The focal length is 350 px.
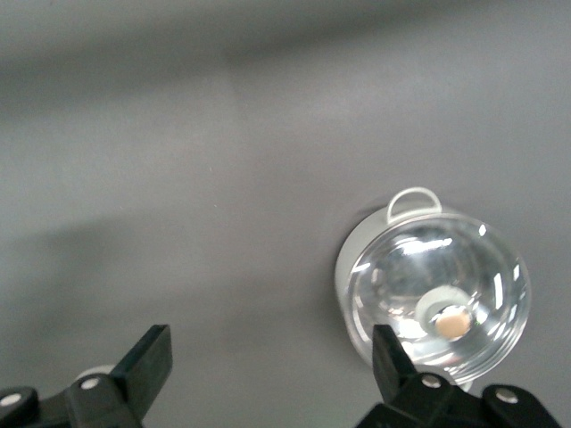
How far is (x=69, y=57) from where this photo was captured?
0.555m

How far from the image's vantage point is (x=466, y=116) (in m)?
0.537

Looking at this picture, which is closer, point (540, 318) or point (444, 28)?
point (444, 28)

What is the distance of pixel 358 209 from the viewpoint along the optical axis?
56.7 centimetres

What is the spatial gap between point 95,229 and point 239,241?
0.831 ft

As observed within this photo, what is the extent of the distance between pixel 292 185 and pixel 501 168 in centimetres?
33.6

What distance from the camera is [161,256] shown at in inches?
23.40

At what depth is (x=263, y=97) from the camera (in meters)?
0.549

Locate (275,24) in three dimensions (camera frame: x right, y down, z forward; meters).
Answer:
(-0.020, -0.297, 0.533)

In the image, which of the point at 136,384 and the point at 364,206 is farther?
the point at 364,206

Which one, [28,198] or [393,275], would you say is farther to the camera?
[28,198]

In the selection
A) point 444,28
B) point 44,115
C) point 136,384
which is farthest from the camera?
point 44,115

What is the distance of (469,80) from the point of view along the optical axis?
20.85 inches

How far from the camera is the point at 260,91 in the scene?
54.8 centimetres

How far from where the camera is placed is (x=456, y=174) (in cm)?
55.1

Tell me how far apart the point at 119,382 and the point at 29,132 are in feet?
2.061

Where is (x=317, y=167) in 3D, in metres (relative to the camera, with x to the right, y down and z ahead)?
(0.047, -0.078, 0.560)

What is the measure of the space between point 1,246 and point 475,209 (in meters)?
0.817

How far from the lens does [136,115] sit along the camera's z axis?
563 millimetres

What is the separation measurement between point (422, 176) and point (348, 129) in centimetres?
14.1

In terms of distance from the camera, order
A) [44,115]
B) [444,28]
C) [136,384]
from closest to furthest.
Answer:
[136,384] < [444,28] < [44,115]

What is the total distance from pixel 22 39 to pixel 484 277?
80.8 cm

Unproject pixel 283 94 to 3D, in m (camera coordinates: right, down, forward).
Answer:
(-0.008, -0.191, 0.547)
